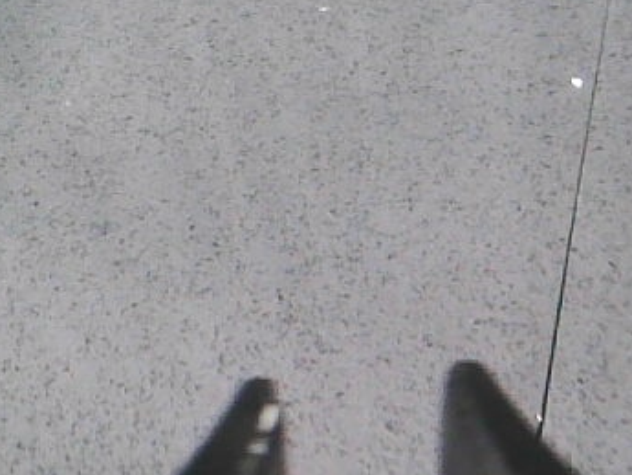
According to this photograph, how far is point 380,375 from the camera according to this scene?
14.54 inches

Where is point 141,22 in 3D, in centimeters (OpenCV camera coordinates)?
(-10.0, -12.4, 52.1)

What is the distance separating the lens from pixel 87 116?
48.2cm

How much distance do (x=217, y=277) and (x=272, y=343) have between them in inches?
1.74

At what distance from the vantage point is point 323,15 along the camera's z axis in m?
0.50

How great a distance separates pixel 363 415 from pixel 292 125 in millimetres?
163

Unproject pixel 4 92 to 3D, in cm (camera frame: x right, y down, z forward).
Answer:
(-17.1, -8.0, 50.2)

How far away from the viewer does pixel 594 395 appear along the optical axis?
35.1 cm

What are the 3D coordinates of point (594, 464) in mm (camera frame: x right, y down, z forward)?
(103, 84, 336)

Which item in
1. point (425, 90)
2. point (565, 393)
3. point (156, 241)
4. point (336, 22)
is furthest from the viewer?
point (336, 22)

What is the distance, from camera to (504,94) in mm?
449

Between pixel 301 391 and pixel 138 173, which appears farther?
pixel 138 173

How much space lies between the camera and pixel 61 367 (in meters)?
0.39

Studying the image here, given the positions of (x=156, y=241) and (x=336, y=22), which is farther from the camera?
(x=336, y=22)

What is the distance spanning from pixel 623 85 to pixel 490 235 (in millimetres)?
114

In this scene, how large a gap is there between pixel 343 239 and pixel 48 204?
149 mm

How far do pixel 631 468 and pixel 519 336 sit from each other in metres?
0.07

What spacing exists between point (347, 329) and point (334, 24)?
0.19 meters

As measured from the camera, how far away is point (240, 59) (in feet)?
1.61

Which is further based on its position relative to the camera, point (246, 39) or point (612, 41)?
point (246, 39)

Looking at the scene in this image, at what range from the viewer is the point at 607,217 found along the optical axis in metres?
0.40

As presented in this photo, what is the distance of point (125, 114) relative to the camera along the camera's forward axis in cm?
47.8

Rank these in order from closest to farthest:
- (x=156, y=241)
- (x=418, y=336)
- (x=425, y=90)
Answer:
1. (x=418, y=336)
2. (x=156, y=241)
3. (x=425, y=90)
